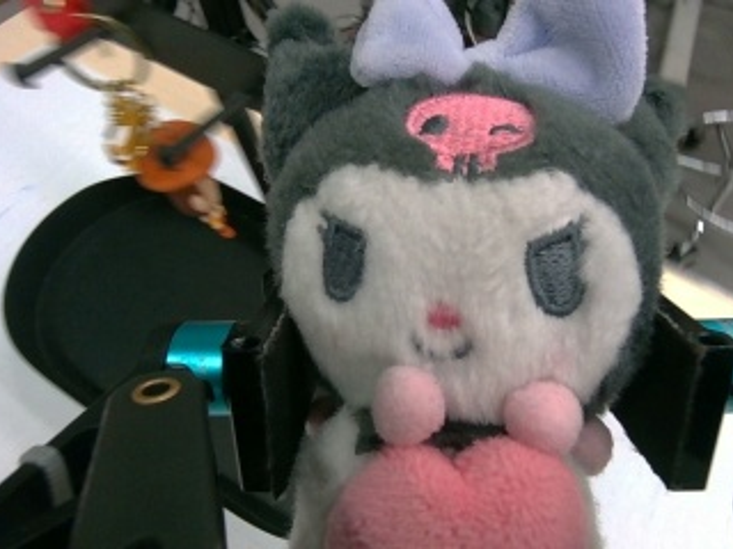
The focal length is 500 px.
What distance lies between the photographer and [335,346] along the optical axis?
7.1 centimetres

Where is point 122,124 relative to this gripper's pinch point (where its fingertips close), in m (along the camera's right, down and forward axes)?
(-0.118, -0.069, 0.103)

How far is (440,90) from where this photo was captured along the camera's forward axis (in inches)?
2.76

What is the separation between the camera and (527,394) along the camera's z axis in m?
0.061

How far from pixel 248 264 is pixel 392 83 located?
11.19 inches

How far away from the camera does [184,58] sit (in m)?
0.176

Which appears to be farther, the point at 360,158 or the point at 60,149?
the point at 60,149

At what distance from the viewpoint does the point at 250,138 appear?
225mm

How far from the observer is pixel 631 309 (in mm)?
65

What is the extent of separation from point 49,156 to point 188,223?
13.8 cm

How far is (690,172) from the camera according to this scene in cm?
106.1

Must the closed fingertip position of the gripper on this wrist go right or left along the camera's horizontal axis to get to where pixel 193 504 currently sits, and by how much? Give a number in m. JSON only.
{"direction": "left", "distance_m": 0.033}

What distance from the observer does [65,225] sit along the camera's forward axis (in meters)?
0.347

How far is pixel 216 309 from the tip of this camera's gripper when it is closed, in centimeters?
24.6

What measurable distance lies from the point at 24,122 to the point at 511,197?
1.571ft

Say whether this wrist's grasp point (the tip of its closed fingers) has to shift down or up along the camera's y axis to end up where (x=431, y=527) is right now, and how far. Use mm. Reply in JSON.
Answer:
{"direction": "down", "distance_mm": 21}

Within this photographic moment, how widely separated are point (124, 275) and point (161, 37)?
20.9 centimetres

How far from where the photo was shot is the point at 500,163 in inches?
2.44

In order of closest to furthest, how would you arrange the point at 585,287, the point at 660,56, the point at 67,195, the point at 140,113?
the point at 585,287, the point at 140,113, the point at 67,195, the point at 660,56

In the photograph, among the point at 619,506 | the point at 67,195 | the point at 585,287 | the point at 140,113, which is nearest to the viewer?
the point at 585,287

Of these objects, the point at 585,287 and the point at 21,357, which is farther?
the point at 21,357

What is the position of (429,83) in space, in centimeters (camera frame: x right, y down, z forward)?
(0.9, -2.7, 7.0)

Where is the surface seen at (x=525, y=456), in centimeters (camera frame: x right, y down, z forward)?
(1.9, 2.2, 5.9)

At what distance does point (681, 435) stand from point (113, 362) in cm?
32.0

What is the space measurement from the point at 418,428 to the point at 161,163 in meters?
0.198

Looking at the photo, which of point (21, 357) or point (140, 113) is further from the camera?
point (21, 357)

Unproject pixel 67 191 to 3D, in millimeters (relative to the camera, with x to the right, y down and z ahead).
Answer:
(-221, -62, 384)
